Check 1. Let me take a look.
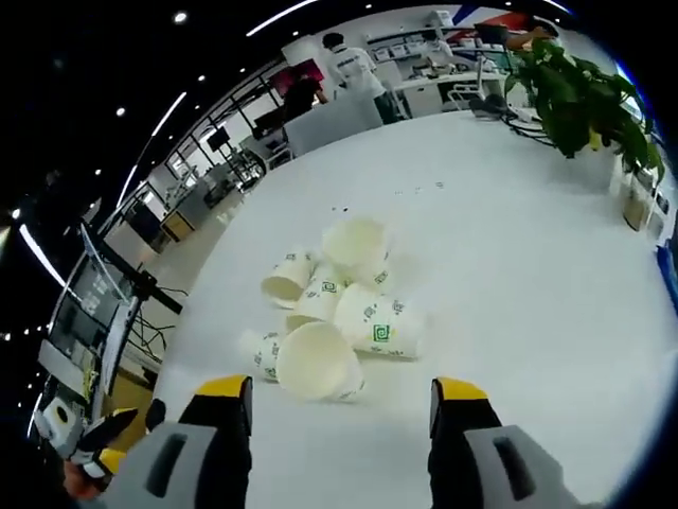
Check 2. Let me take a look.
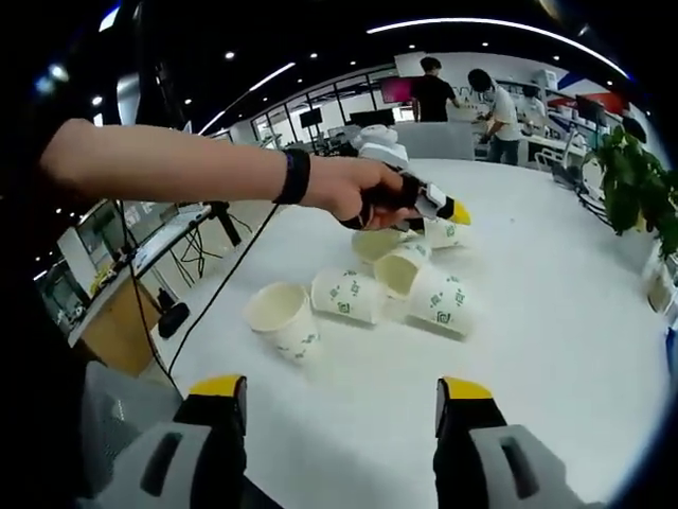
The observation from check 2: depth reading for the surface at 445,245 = 35.0 cm
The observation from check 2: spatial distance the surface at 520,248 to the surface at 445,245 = 15.4 cm
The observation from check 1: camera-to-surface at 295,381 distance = 17.1 cm
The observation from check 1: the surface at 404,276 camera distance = 28.6 cm
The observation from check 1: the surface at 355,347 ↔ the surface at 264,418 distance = 17.0 cm
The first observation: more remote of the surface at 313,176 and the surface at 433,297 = the surface at 313,176
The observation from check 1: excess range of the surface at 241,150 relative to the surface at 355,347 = 390.3 cm
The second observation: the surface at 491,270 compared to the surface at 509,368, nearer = the surface at 509,368
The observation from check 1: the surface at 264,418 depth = 23.2 cm
